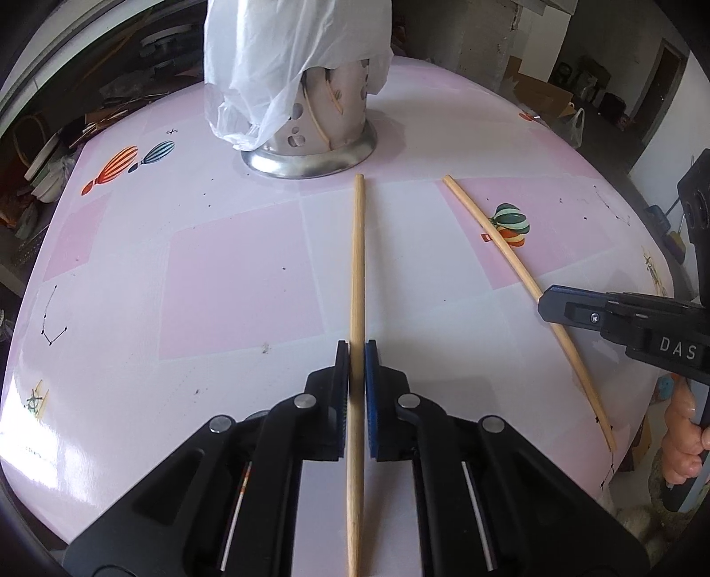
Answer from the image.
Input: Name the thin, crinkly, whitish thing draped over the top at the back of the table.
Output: It is a plastic bag.
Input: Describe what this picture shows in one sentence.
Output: A black gripper closes around a wooden chopstick on a pink and white table, with another gripper at a second chopstick and a metal holder partly covered by a plastic bag behind them.
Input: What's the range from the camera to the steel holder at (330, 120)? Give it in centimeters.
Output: 16.5 centimetres
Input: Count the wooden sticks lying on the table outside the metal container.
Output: There are two wooden sticks.
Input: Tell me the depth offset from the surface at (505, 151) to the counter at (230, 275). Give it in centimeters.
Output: -8.0 centimetres
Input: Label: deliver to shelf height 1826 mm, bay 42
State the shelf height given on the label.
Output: 1826 mm
